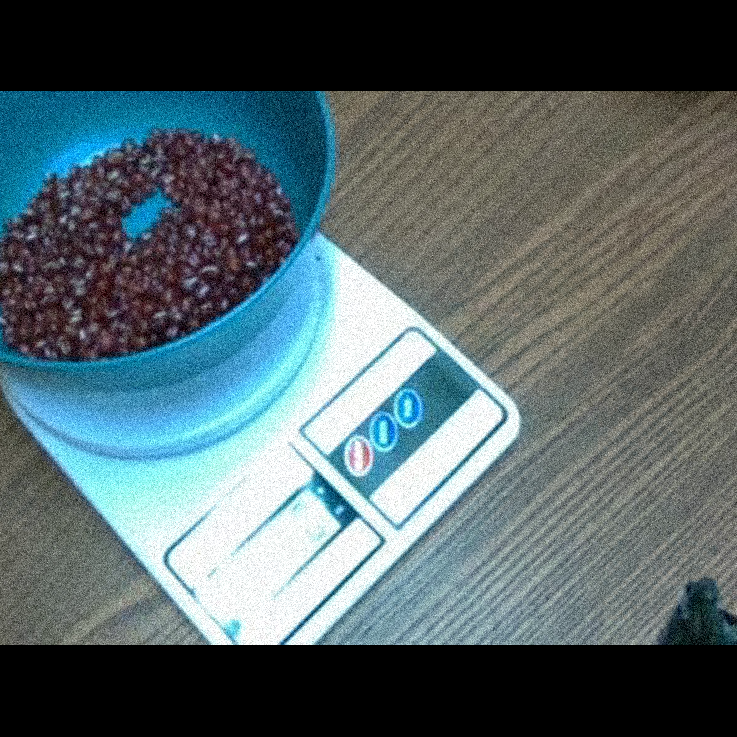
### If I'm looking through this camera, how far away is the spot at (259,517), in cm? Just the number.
31.2

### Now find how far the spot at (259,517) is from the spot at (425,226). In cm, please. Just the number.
16.6

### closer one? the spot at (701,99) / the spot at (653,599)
spot at (653,599)

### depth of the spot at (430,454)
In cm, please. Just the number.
32.8

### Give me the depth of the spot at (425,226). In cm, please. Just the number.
39.4

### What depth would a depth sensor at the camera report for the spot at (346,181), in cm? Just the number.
40.6

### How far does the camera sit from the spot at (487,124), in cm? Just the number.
42.0

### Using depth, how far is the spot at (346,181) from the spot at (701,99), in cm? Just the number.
18.6

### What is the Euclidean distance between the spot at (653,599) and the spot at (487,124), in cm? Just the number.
24.0

